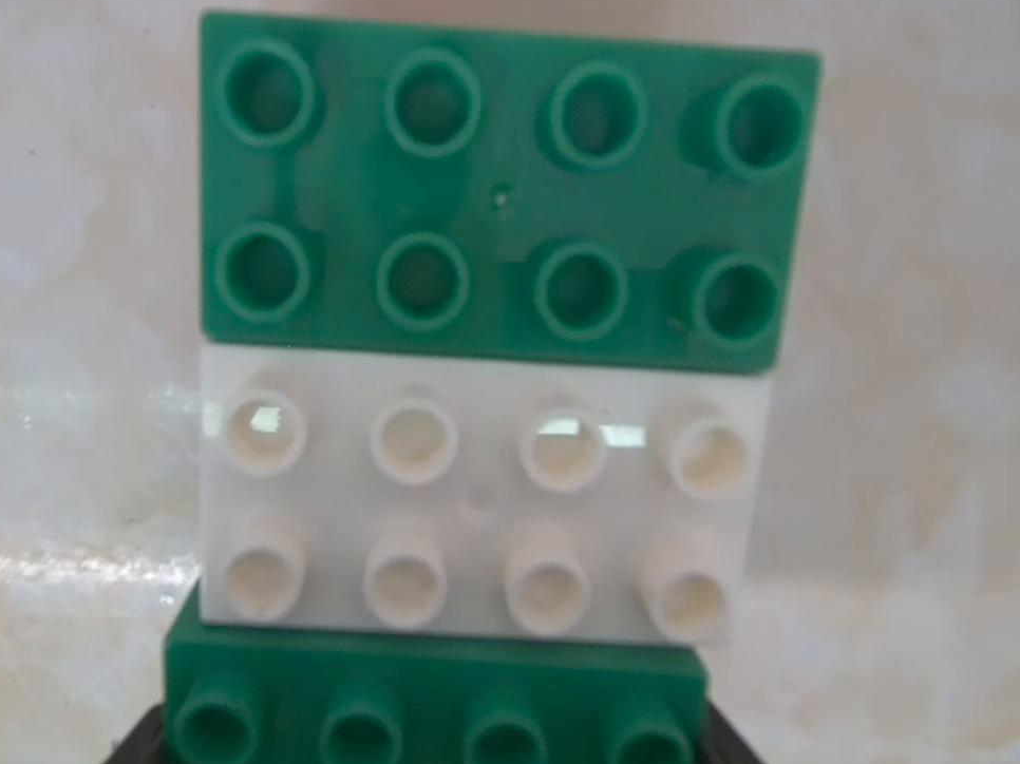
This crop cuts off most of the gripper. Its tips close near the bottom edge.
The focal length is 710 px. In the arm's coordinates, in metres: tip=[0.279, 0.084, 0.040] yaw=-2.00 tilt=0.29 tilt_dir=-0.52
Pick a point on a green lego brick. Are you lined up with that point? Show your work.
Green lego brick: at (432, 725)
Going straight down, the gripper lands at: (429, 757)
Offset right in the image: about 0.000 m
Offset up in the image: about 0.012 m
Image right, in the arm's axes = (cos(yaw), sin(yaw)) = (cos(-2.00), sin(-2.00)) = (-0.416, -0.909)
Image up, in the arm's axes = (-sin(yaw), cos(yaw)) = (0.909, -0.416)
Move = offset right * image right + offset up * image up = 0.000 * (-0.416, -0.909) + 0.012 * (0.909, -0.416) = (0.011, -0.005) m
New position = tip + move = (0.279, 0.084) + (0.011, -0.005) = (0.290, 0.079) m
Length of the move = sqrt(0.011^2 + (-0.005)^2) = 0.012 m
Lined up (within 0.02 m)? 0.012 < 0.02, so yes
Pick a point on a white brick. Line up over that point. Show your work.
White brick: at (473, 504)
Going straight down, the gripper lands at: (429, 757)
Offset right in the image: about 0.005 m
Offset up in the image: about 0.037 m
Image right, in the arm's axes = (cos(yaw), sin(yaw)) = (cos(-2.00), sin(-2.00)) = (-0.416, -0.909)
Image up, in the arm's axes = (-sin(yaw), cos(yaw)) = (0.909, -0.416)
Move = offset right * image right + offset up * image up = 0.005 * (-0.416, -0.909) + 0.037 * (0.909, -0.416) = (0.032, -0.020) m
New position = tip + move = (0.279, 0.084) + (0.032, -0.020) = (0.311, 0.064) m
Length of the move = sqrt(0.032^2 + (-0.020)^2) = 0.038 m
Lined up already (within 0.02 m)? 0.038 >= 0.02, so no
